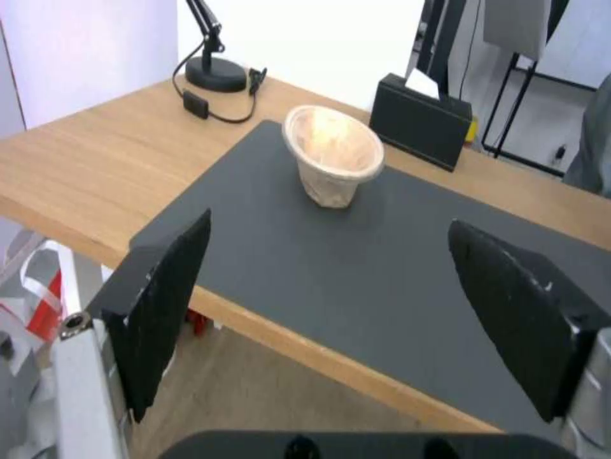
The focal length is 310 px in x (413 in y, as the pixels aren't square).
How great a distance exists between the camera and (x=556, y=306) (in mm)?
81

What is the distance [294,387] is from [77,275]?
101.0 centimetres

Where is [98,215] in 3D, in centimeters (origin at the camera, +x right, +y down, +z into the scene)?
(-23.6, -1.5, 35.6)

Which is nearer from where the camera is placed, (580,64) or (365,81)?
(365,81)

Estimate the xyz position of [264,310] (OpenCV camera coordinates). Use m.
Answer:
(-0.041, 0.059, 0.318)

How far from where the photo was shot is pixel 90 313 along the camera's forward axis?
80mm

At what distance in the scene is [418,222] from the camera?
481mm

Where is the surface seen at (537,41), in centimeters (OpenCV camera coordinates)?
(113.0, -69.9, 149.0)

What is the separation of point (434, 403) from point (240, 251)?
23.2cm

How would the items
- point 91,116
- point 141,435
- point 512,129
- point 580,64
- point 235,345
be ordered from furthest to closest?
1. point 512,129
2. point 580,64
3. point 235,345
4. point 141,435
5. point 91,116

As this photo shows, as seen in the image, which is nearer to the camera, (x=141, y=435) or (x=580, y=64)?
(x=141, y=435)

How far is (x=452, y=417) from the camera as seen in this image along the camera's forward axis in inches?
11.11

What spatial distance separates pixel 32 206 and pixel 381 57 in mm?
742

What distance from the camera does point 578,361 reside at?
3.05 inches

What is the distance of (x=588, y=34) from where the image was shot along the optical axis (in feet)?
7.05

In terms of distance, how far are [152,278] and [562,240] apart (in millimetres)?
646

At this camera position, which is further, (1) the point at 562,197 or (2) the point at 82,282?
(1) the point at 562,197

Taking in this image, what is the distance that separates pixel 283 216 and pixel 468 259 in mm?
323

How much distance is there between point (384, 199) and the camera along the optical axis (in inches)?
20.04

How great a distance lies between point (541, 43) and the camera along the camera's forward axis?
1480mm

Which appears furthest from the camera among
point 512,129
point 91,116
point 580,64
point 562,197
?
point 512,129

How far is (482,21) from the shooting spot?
2.41m

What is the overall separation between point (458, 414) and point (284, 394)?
1046 mm
